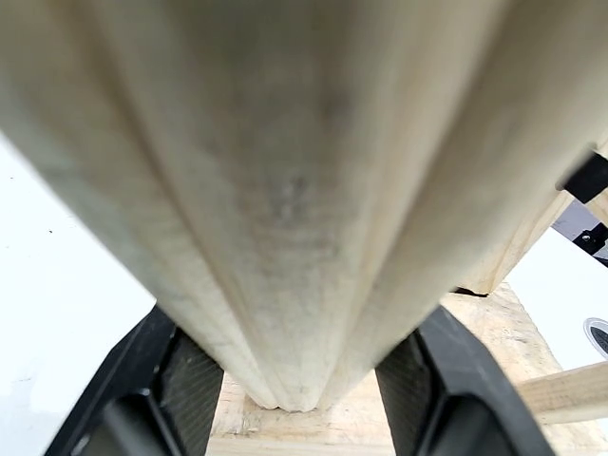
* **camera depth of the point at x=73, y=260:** 19.0 cm
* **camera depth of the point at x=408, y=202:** 4.3 cm
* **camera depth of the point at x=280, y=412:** 10.5 cm
